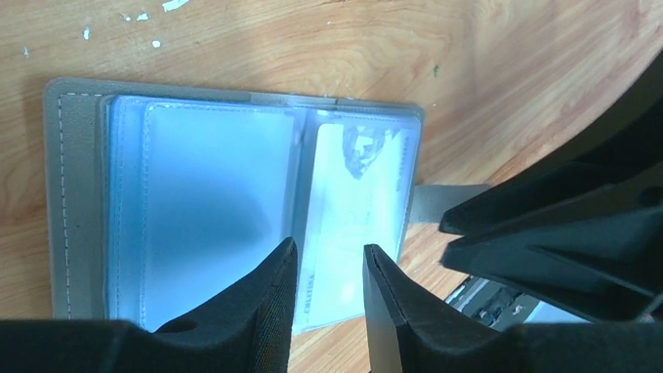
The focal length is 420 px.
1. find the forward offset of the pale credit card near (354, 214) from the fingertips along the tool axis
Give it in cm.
Around 3.0 centimeters forward.
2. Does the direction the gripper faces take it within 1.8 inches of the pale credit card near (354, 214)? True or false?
True.
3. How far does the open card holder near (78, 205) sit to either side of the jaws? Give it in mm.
For the open card holder near (78, 205): 69 millimeters left.
